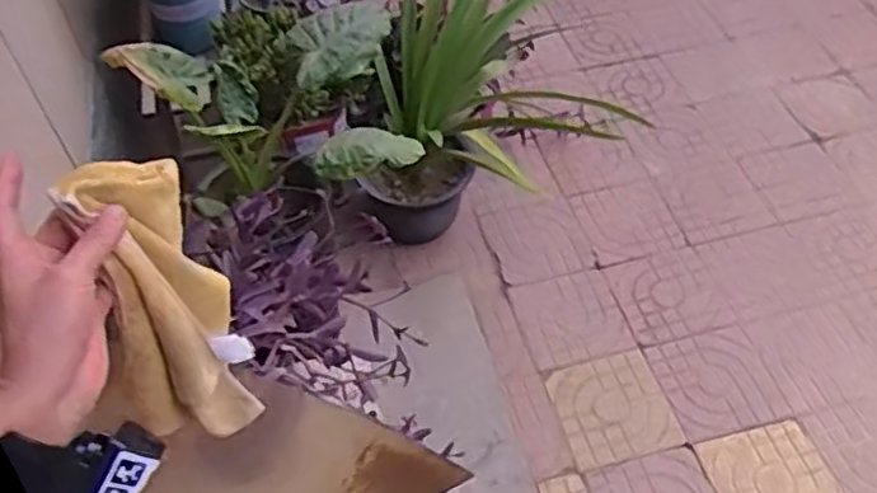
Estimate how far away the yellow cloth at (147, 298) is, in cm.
57.4
